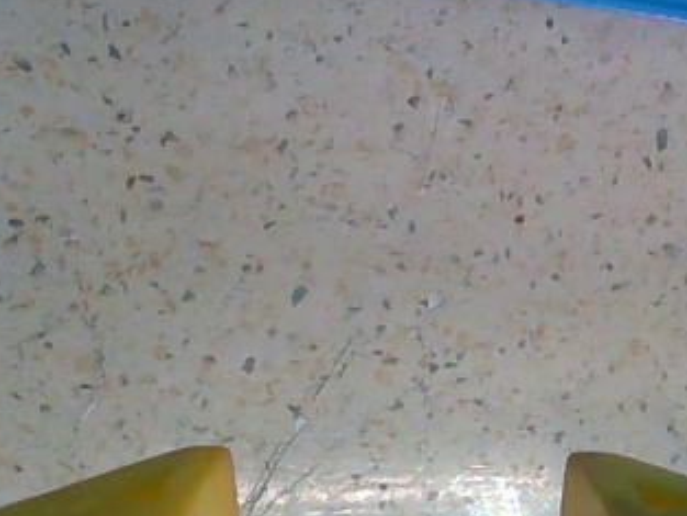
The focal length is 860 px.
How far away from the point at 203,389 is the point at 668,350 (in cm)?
11.7

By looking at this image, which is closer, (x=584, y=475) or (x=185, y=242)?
(x=584, y=475)

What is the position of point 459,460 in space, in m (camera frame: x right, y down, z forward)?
(0.028, 0.048, 0.210)

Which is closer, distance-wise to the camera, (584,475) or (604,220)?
(584,475)

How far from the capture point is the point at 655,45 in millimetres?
196

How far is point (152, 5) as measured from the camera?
0.550 ft

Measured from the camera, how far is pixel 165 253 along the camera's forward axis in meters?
0.18

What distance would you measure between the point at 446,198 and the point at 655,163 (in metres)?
0.05

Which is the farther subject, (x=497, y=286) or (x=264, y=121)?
(x=497, y=286)

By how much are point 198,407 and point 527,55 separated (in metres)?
0.11

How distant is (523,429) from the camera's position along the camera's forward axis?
0.696 ft

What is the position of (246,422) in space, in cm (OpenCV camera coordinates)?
(-2.1, 3.6, 19.4)

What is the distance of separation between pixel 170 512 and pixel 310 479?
12.8 centimetres

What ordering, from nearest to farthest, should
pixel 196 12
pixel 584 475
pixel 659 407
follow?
pixel 584 475 < pixel 196 12 < pixel 659 407

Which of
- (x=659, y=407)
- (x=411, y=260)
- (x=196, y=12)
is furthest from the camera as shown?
(x=659, y=407)

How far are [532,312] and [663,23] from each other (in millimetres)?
76

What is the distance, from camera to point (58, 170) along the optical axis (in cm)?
17.2

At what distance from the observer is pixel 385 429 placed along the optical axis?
0.666 ft

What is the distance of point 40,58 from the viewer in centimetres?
16.6

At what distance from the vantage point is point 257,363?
0.19 metres

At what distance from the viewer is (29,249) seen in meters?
0.17

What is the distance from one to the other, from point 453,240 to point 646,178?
0.05m

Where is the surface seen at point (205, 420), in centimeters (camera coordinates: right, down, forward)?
(-3.0, 3.5, 19.2)
